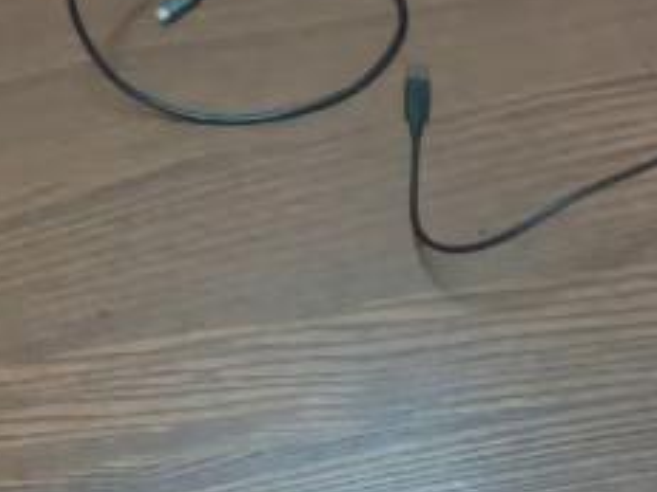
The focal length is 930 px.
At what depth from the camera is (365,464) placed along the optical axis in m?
0.457

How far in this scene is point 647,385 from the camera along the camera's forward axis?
47.2 cm

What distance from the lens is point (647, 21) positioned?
597mm

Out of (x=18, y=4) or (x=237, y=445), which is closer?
(x=237, y=445)

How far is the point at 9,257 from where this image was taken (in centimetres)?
53.8

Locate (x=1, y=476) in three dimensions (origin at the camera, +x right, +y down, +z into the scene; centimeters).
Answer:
(-17.4, 12.2, 46.3)

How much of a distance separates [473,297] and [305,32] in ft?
0.719

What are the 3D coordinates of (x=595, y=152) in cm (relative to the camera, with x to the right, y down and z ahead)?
(14.6, -5.1, 54.8)

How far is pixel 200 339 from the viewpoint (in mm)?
500

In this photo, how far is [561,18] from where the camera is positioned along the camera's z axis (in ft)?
1.982

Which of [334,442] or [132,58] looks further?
[132,58]

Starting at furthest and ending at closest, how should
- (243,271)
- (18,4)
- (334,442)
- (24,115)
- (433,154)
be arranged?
(18,4)
(24,115)
(433,154)
(243,271)
(334,442)

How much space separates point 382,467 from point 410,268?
0.115 m

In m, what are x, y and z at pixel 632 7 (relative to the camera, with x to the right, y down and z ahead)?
(0.181, -0.143, 0.605)

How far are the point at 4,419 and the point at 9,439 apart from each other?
13mm

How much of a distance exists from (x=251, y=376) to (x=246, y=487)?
2.40 inches

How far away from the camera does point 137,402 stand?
0.481m

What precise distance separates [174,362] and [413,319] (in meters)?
0.130

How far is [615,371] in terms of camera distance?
1.566ft

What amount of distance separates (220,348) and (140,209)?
4.29 inches

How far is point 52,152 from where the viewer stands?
57.9cm

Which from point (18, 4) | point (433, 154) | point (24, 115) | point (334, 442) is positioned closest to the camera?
point (334, 442)

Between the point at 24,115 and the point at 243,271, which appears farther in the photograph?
the point at 24,115
